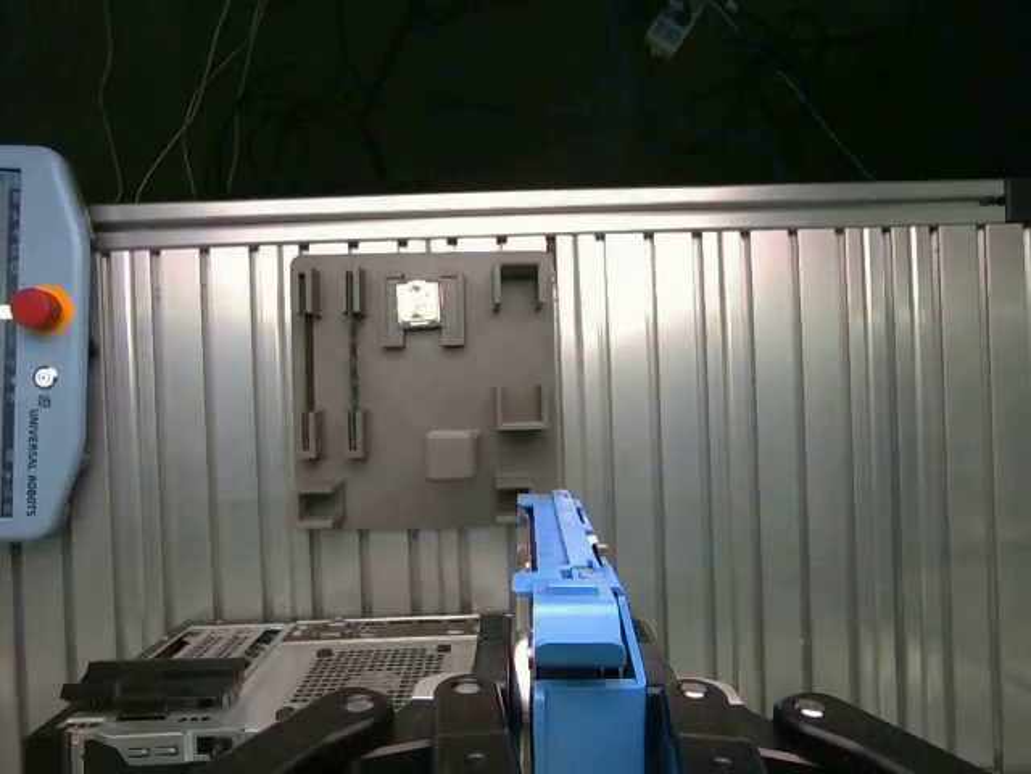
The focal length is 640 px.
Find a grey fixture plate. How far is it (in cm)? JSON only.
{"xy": [422, 387], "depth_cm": 50.6}
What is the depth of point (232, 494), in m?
0.51
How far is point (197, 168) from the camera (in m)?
1.33
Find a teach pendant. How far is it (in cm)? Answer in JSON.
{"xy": [33, 339], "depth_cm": 46.9}
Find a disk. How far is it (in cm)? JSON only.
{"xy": [564, 621], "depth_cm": 12.3}
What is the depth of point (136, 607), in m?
0.51
